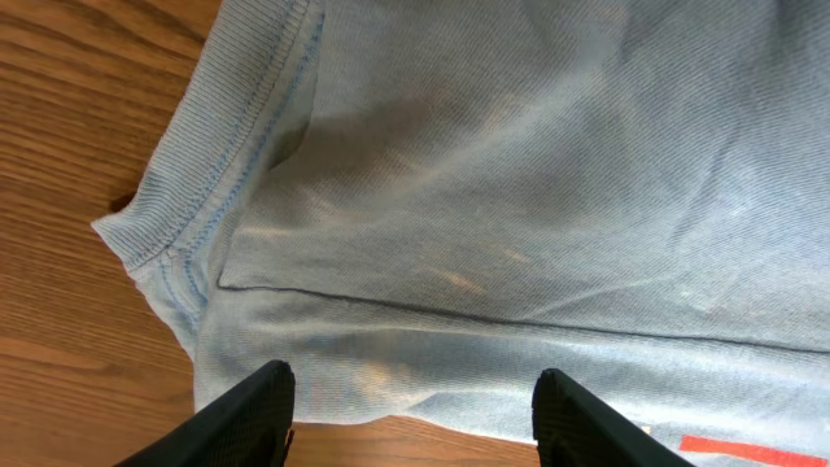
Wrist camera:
| distance, fingertips to the cloth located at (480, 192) | 5.3 cm. |
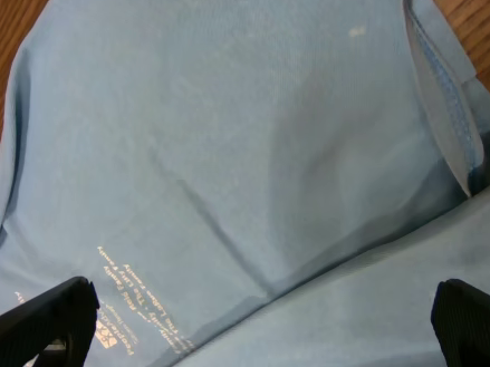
| distance, fingertips to the cloth located at (257, 121) | 11.3 cm. |
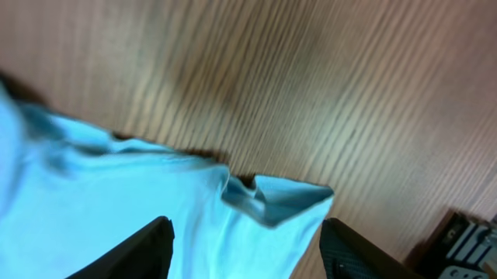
| distance, fingertips to the cloth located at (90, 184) | 18.1 cm. |
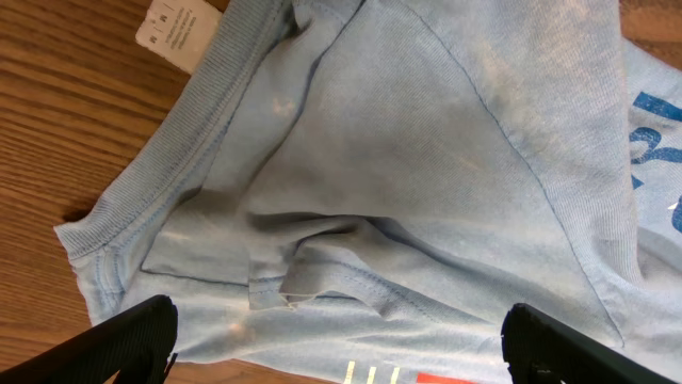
| distance, fingertips to the white label located at (178, 28) | 11.8 cm. |
